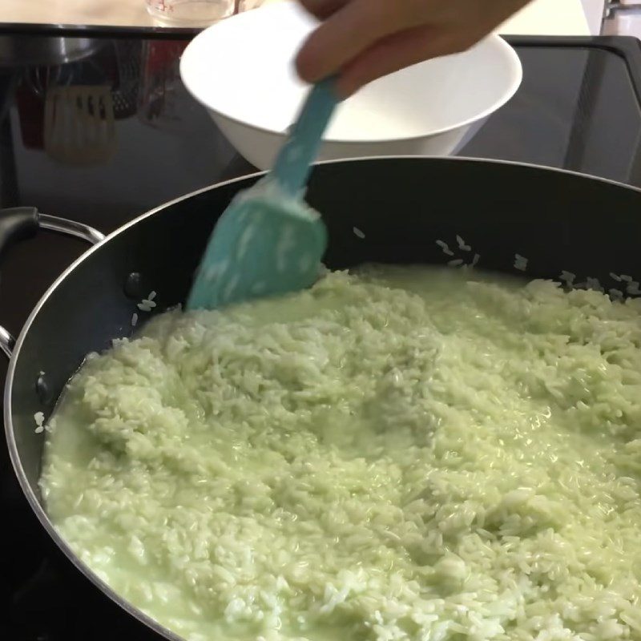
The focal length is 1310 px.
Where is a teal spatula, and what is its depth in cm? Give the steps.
Pixel: (270, 223)
Opposite edges: (212, 308), (332, 82)
Size in the image = sqrt((332 - 212)**2 + (308 - 82)**2) = 256 px
Actual size ~ 14.3 cm
Distance = focal length * actual size / size in the image = 1310 * 14.3 / 256 = 73.2 cm
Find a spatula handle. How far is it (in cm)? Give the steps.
Pixel: (305, 138)
Opposite edges: (284, 190), (331, 78)
Size in the image = sqrt((331 - 284)**2 + (190 - 78)**2) = 121 px
Actual size ~ 6.2 cm
Distance = focal length * actual size / size in the image = 1310 * 6.2 / 121 = 67.1 cm
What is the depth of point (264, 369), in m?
0.74
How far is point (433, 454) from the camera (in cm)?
69.1
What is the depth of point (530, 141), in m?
0.91
